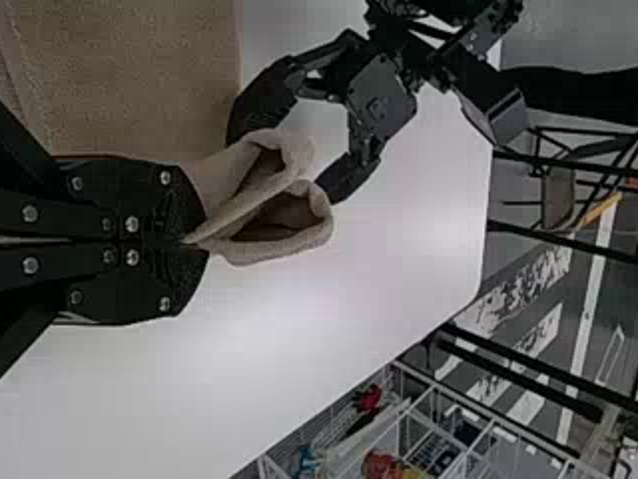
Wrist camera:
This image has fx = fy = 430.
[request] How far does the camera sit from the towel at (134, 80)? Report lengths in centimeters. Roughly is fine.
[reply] 33 cm
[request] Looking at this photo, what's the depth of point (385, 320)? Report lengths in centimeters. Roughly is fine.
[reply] 63 cm
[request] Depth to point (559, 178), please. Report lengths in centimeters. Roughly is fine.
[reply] 209 cm
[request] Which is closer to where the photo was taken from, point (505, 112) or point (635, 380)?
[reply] point (505, 112)
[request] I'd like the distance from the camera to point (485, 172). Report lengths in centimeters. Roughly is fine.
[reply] 73 cm
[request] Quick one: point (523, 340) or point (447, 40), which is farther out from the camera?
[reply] point (523, 340)
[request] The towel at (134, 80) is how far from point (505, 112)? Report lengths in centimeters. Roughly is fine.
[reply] 26 cm
